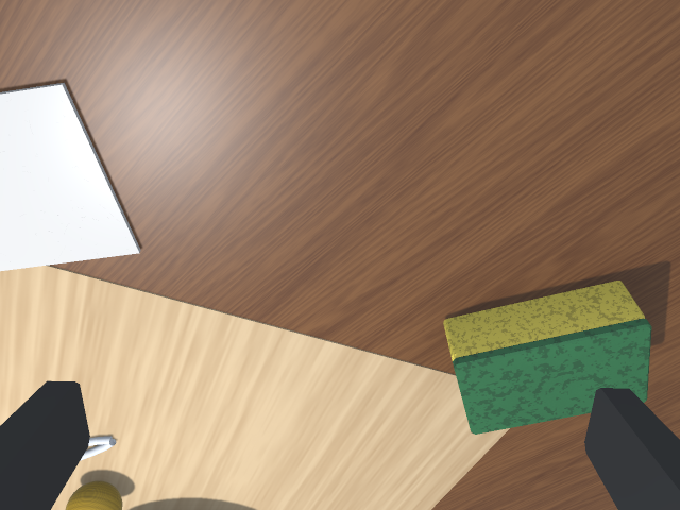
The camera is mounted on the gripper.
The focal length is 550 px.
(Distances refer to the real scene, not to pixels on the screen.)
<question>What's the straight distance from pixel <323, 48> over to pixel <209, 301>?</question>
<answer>Straight line: 14.6 cm.</answer>
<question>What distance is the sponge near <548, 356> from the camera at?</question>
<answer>It's about 26.9 cm away.</answer>
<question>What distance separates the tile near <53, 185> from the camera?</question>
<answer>Close to 24.4 cm.</answer>
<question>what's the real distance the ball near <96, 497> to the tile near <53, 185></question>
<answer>They're about 23.5 cm apart.</answer>
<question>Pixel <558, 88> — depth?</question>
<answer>The depth is 22.4 cm.</answer>
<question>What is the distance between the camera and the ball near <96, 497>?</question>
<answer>Close to 37.0 cm.</answer>
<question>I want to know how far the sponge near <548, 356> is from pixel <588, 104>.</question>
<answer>Straight line: 12.0 cm.</answer>
